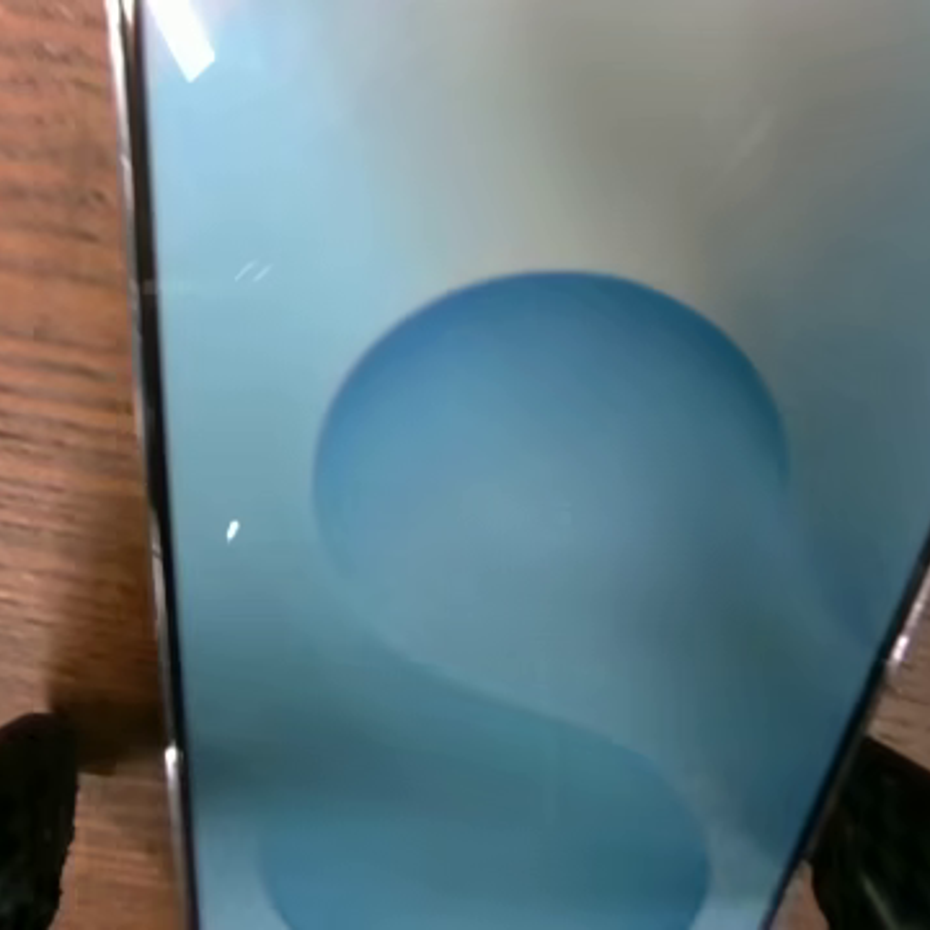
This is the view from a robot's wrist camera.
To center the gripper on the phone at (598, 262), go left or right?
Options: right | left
right
